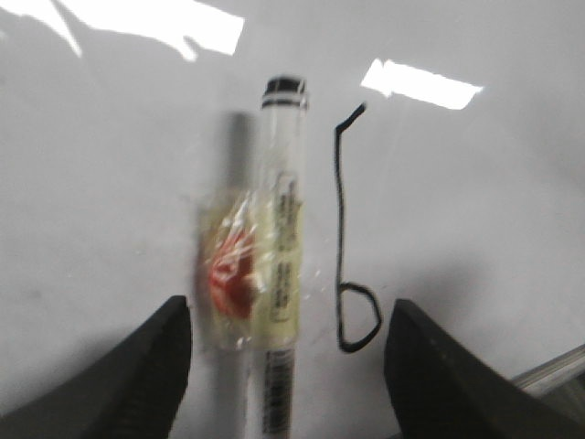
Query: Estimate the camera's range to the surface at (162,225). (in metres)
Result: About 0.129 metres from the camera.
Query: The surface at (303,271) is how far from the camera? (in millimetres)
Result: Close to 164 millimetres.
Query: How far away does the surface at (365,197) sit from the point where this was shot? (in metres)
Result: The depth is 0.187 metres.
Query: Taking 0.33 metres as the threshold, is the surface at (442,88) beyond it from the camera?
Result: No
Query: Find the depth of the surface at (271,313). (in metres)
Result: I'd say 0.136 metres.
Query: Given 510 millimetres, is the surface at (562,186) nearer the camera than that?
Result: Yes
